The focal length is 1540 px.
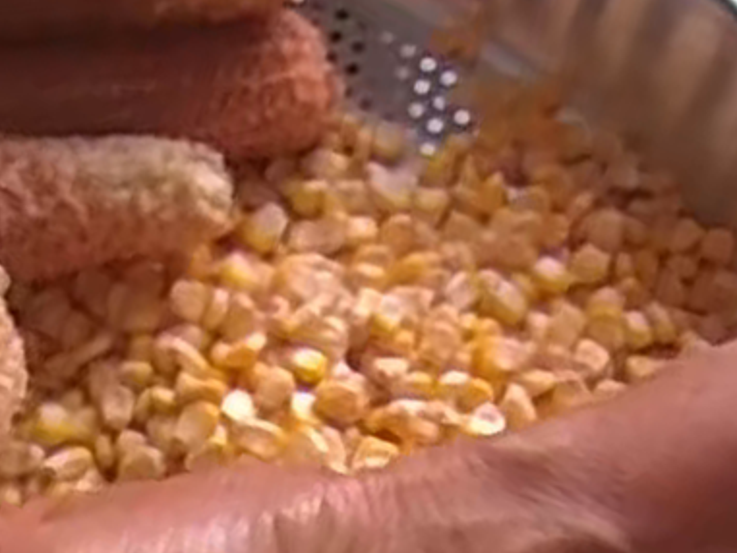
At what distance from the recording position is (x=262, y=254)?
40.6cm

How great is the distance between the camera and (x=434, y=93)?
17.32 inches

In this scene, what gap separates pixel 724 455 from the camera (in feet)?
0.86

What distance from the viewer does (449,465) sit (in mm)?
266

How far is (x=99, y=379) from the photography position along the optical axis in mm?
383

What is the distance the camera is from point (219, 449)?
0.36m

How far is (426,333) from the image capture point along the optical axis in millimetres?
385

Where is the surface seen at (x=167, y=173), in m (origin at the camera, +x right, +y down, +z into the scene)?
(-0.049, -0.025, 0.374)

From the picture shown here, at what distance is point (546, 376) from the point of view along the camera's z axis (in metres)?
0.38

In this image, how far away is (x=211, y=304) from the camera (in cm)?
38.5
